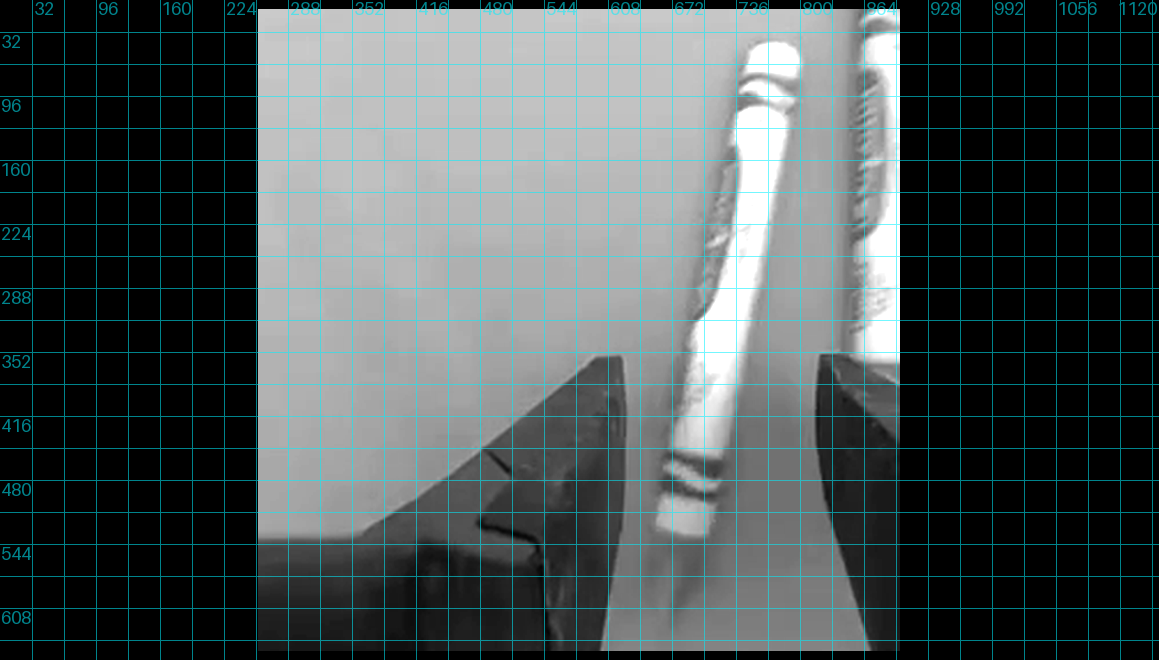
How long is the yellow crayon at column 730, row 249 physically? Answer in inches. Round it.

4 in.

